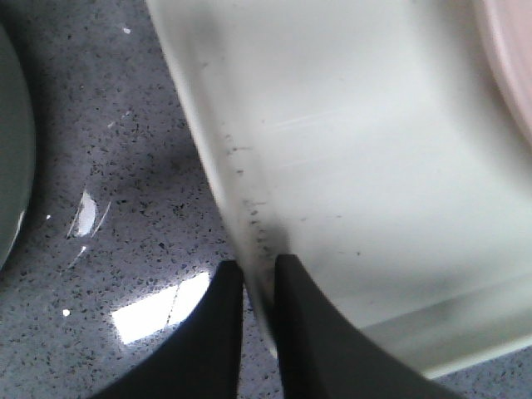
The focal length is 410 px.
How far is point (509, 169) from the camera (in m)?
0.140
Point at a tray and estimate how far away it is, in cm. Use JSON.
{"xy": [349, 166], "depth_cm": 13.7}
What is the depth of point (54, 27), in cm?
23.6
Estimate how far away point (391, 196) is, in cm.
13.8
